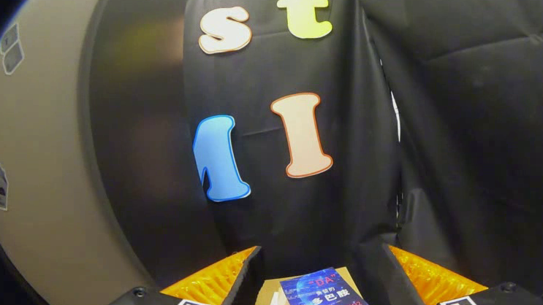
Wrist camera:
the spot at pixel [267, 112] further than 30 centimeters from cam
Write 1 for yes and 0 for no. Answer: 1
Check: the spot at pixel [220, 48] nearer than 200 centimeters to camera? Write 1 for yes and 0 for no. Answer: 1
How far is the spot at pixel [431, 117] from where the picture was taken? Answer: Looks like 52.6 centimeters.
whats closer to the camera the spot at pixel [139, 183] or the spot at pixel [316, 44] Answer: I'd say the spot at pixel [139, 183].
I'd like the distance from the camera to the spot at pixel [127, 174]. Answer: 27.7 centimeters from the camera.
